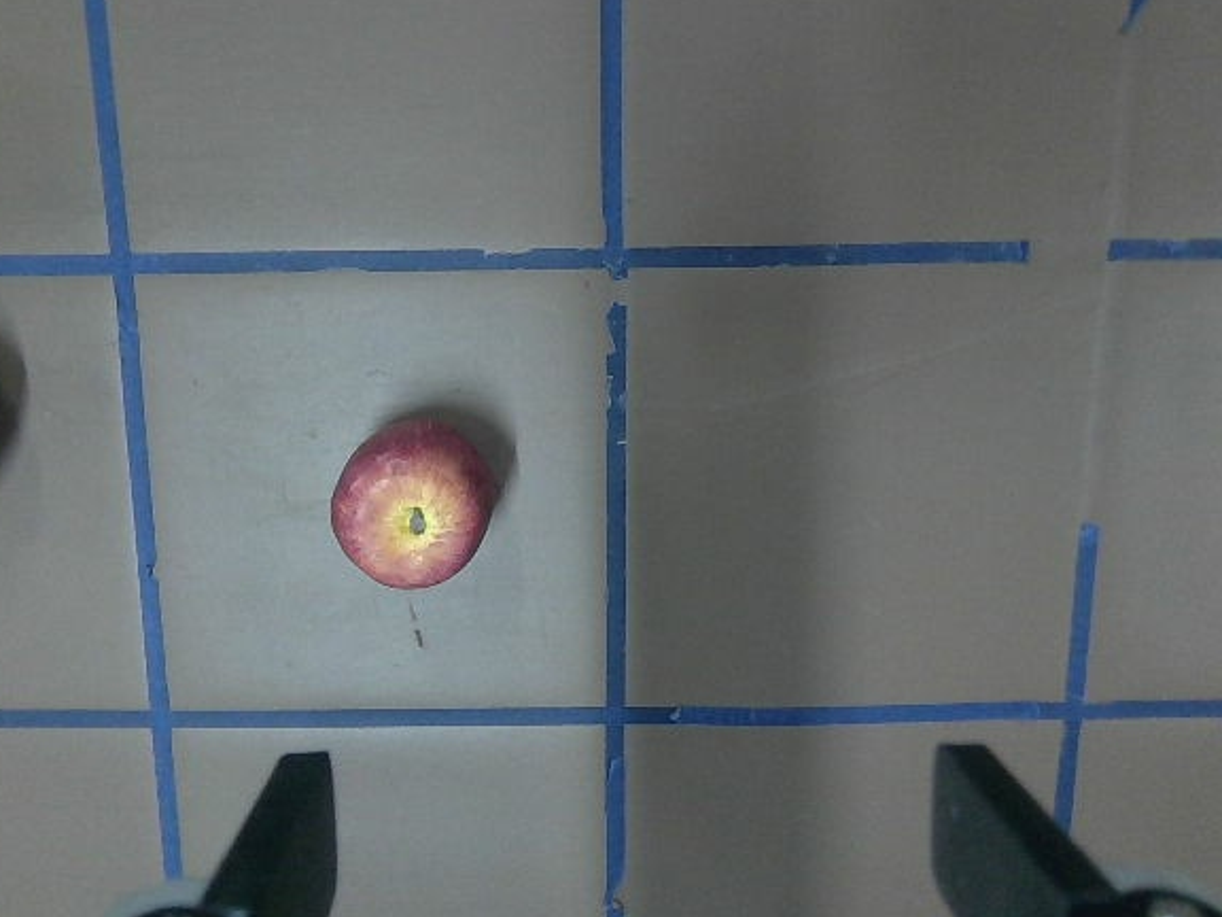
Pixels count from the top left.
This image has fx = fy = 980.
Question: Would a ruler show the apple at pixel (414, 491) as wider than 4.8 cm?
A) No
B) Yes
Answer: B

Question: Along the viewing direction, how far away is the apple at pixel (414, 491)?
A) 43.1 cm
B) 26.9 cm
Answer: A

